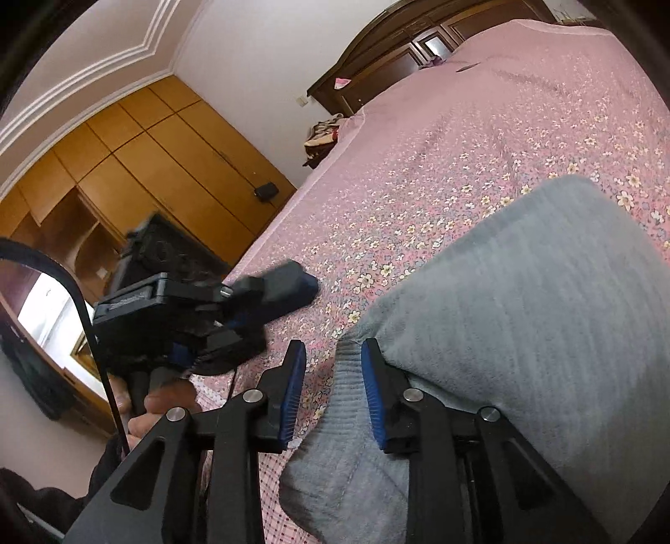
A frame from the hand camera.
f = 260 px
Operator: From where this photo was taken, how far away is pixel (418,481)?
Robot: 4.9 centimetres or so.
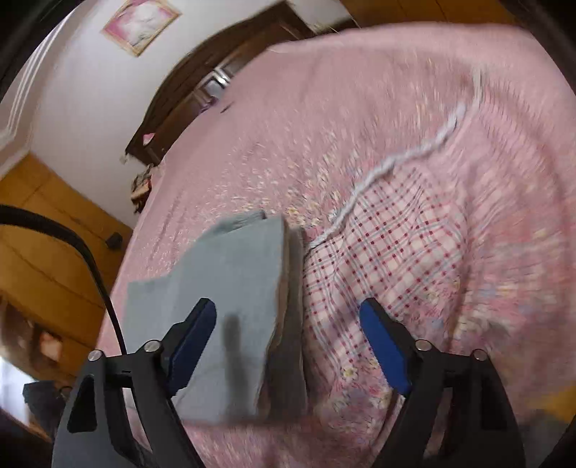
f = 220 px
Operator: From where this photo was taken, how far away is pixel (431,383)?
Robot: 4.4 centimetres or so.
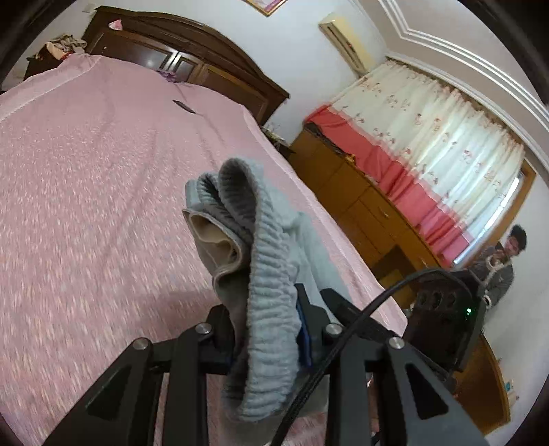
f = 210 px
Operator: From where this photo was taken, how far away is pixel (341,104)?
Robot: 236.7 centimetres or so.
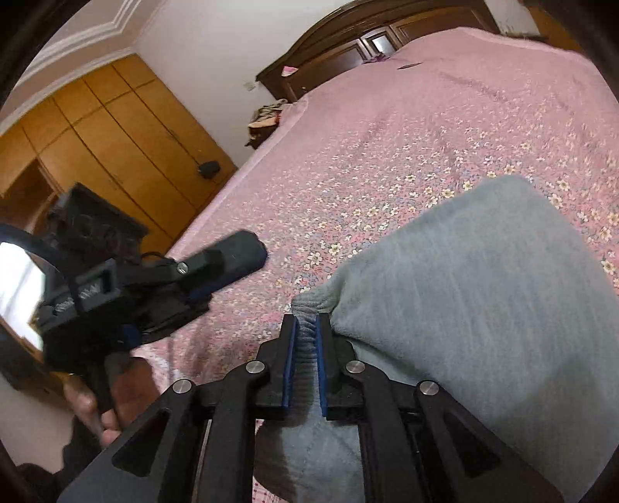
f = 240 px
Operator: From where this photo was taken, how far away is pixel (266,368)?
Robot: 8.2 centimetres or so.
